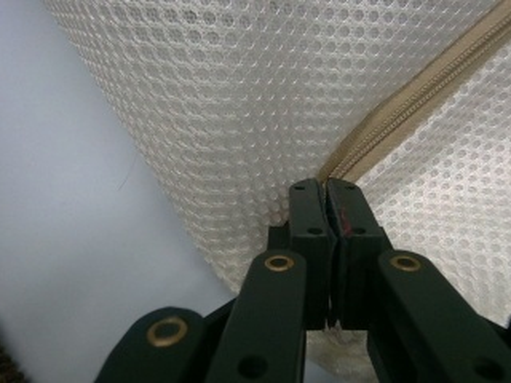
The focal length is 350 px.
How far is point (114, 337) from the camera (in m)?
0.108
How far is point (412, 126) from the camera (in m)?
0.098
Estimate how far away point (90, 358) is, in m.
0.107
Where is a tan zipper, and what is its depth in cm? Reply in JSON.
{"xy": [392, 122], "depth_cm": 9.7}
